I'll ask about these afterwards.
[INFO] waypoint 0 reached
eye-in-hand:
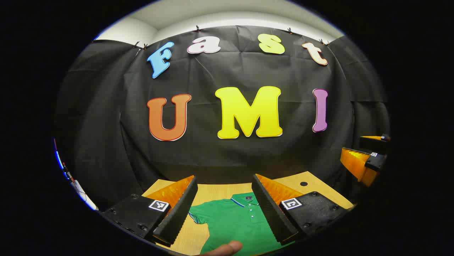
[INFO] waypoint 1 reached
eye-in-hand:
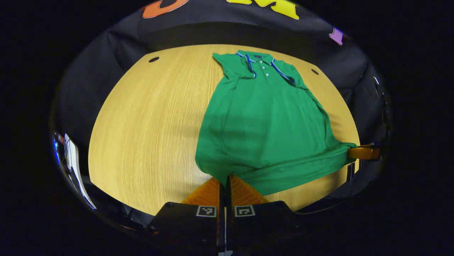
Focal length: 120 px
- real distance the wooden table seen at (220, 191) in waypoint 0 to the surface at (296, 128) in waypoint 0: 58.8 centimeters
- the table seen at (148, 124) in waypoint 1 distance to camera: 19.0 centimeters
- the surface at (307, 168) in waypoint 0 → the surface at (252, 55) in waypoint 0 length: 89.0 centimeters
